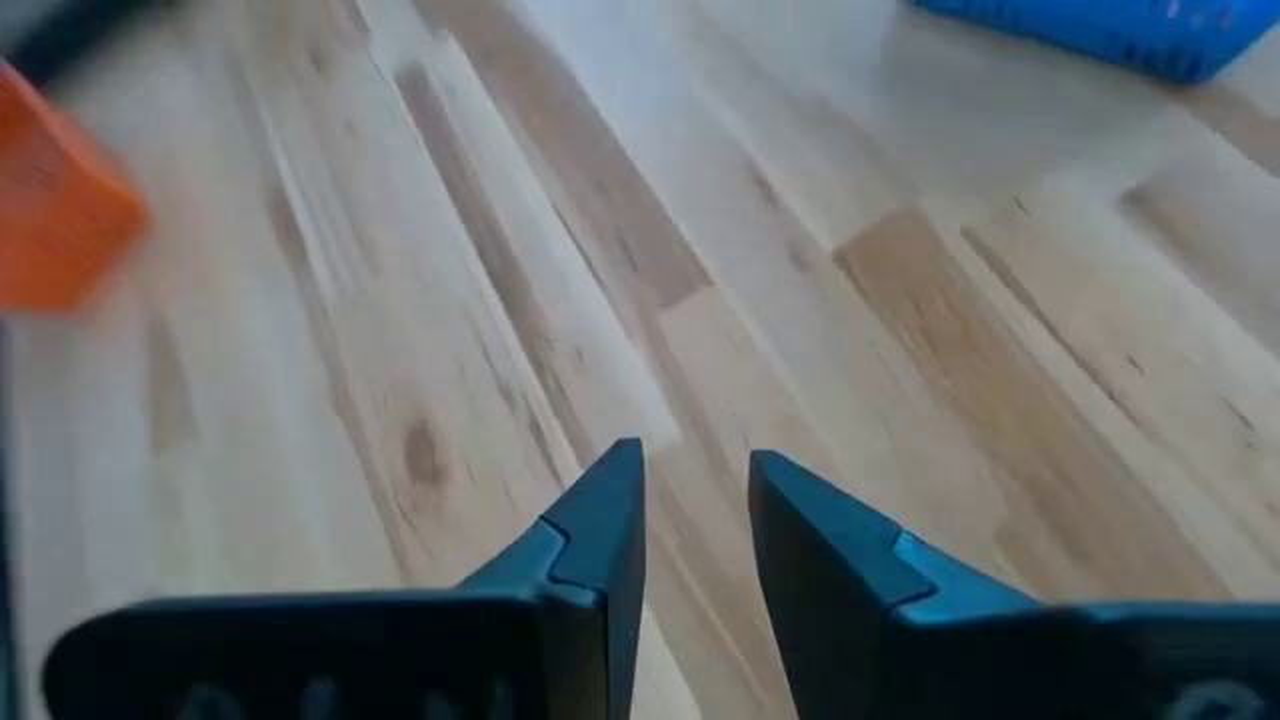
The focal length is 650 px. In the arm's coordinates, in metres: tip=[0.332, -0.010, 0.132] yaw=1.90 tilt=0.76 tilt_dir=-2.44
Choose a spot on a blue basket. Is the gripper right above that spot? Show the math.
Blue basket: pixel (1175, 39)
Where the gripper would land: (808, 535)
Offset right in the picture ≈ 0.139 m
Offset up in the picture ≈ 0.162 m
Picture right, in the arm's axes = (cos(yaw), sin(yaw)) = (cos(1.90), sin(1.90)) = (-0.323, 0.946)
Picture up, in the arm's axes = (-sin(yaw), cos(yaw)) = (-0.946, -0.323)
Move = offset right × picture right + offset up × picture up = 0.139 × (-0.323, 0.946) + 0.162 × (-0.946, -0.323) = (-0.198, 0.079) m
Target = tip + move = (0.332, -0.010) + (-0.198, 0.079) = (0.134, 0.069) m
Distance to move = √((-0.198)² + 0.079²) = 0.213 m
Lined up (within 0.02 m)? 0.213 ≥ 0.02, so no
